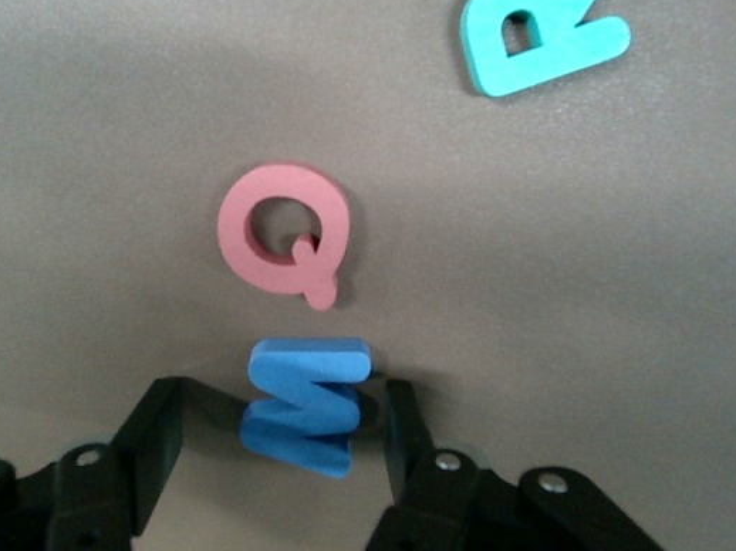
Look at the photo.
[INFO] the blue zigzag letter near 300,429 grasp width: 26 millimetres
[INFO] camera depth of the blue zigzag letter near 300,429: 147 millimetres
